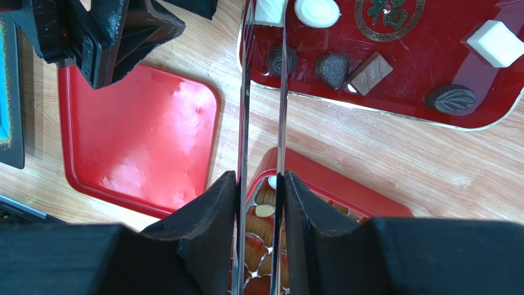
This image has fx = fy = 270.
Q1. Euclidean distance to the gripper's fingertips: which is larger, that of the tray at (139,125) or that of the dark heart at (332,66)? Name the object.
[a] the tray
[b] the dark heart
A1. [a] the tray

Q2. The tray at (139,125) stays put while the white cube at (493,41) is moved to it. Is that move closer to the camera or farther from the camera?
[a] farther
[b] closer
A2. [a] farther

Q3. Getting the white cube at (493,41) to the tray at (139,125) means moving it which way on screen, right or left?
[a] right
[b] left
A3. [b] left

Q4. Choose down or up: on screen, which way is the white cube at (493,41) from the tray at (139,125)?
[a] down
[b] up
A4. [b] up

